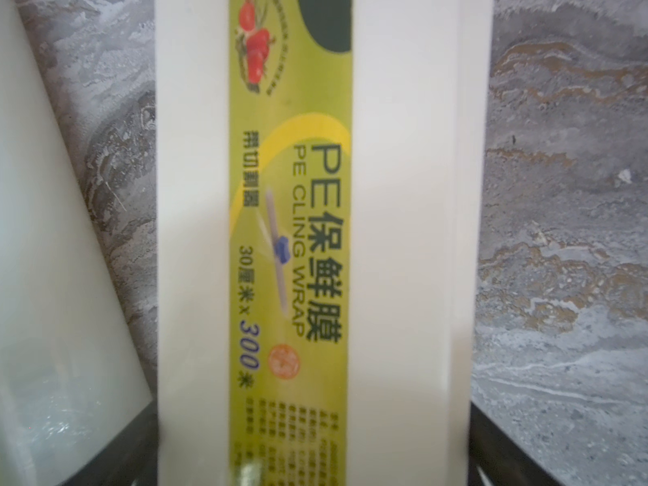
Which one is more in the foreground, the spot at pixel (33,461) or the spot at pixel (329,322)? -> The spot at pixel (329,322) is closest.
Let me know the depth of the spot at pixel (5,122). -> I'd say 0.148m.
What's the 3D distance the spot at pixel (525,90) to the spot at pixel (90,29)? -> Best guess: 0.292m.
